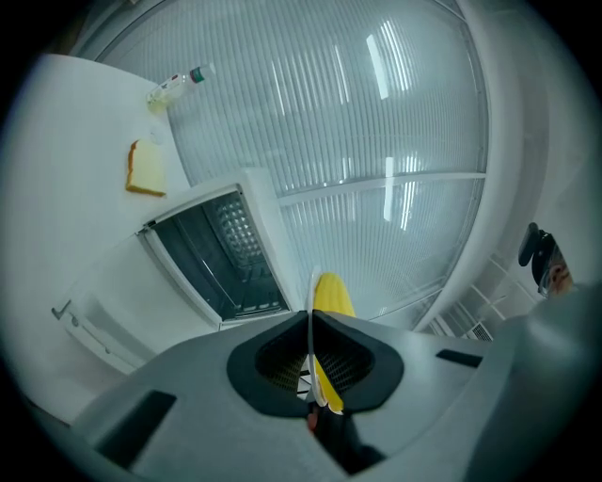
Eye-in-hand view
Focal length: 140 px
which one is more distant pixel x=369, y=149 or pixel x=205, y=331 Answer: pixel x=369, y=149
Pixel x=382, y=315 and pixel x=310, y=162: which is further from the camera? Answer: pixel x=382, y=315
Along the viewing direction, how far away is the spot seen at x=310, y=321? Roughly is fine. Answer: approximately 100 mm
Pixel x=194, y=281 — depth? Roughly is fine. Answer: approximately 305 mm
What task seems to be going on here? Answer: Preparing or toasting bread
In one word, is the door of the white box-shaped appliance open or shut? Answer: Open
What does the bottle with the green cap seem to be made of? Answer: It seems to be made of clear plastic.
